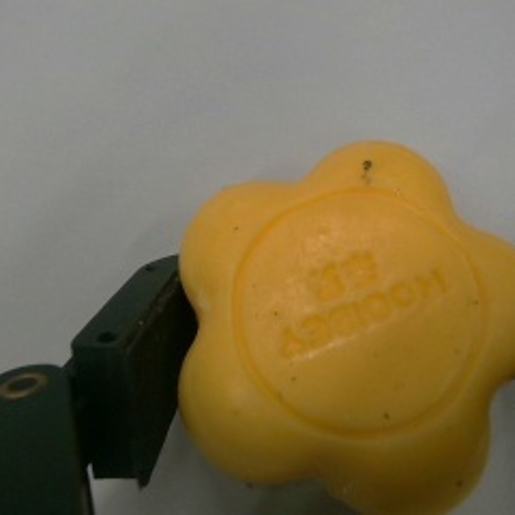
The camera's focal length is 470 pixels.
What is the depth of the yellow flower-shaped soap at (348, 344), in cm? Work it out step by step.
Physical size: about 4.8 cm
Edge pixels: (313, 476), (402, 147)
Size in pixels = sqrt((402 - 313)^2 + (476 - 147)^2) = 341 px
Distance = focal length * physical size / size in pixels = 470 * 4.8 / 341 = 6.6 cm
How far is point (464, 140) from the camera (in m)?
0.118
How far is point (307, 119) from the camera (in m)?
0.121
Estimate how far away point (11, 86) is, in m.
0.125
